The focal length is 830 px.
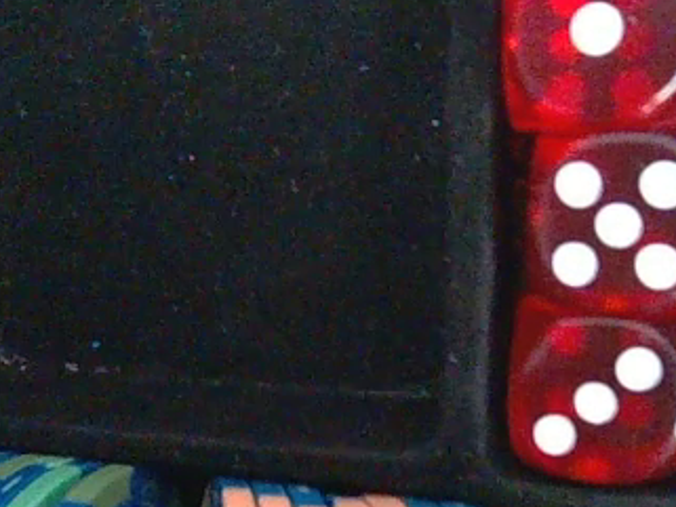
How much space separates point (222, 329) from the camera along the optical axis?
0.324 feet

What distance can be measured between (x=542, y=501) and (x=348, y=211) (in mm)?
37

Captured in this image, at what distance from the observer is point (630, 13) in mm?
69

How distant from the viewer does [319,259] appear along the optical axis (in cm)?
9.5

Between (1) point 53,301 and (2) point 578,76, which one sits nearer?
(2) point 578,76

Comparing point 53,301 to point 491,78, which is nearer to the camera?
point 491,78

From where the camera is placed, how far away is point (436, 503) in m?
0.080

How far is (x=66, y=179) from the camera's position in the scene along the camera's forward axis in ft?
0.341

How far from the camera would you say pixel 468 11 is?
2.97 inches

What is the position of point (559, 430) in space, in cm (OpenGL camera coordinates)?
(2.0, -1.6, -7.5)

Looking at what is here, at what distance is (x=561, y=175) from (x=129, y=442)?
0.053 meters

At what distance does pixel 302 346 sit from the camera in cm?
9.6

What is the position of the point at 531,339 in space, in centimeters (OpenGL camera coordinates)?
(1.8, -0.8, -7.5)

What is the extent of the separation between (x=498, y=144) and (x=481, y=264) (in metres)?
0.011

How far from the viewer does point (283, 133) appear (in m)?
0.094

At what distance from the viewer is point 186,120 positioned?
0.097 meters

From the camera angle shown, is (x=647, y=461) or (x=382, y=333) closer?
(x=647, y=461)

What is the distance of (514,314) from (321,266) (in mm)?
25

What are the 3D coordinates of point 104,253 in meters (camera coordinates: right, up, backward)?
(-0.029, 0.000, -0.104)

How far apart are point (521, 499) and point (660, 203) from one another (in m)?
0.031
